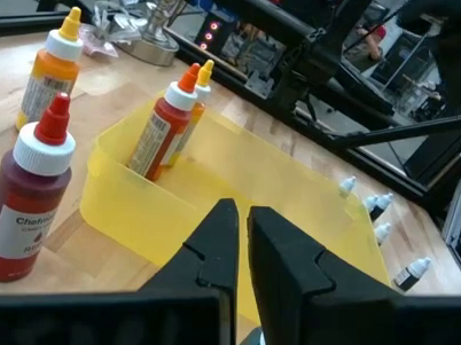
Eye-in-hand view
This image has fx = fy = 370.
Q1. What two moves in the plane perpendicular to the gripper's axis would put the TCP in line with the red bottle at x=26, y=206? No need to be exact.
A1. left 11 centimeters and down 4 centimeters

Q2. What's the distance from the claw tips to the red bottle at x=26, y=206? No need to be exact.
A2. 14 centimeters

